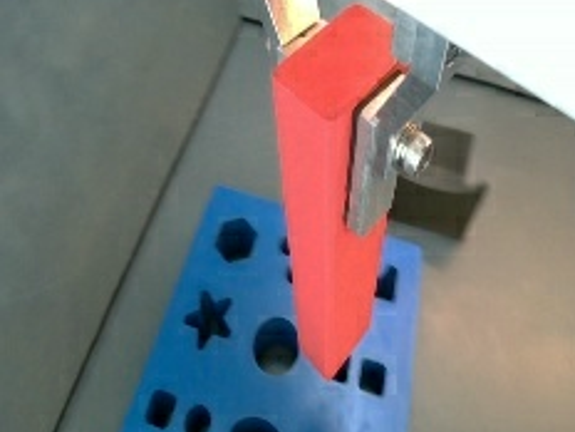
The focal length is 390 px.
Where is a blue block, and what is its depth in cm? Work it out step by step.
Position in the image: (226, 386)
Edge pixels: (165, 322), (408, 416)
Size in pixels = sqrt((408 - 165)^2 + (416 - 322)^2) = 261 px
Actual size ≈ 22.4 cm
Depth = focal length * actual size / size in pixels = 390 * 22.4 / 261 = 33.5 cm
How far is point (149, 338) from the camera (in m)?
0.400
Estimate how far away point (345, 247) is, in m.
0.163
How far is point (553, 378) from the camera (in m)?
0.400
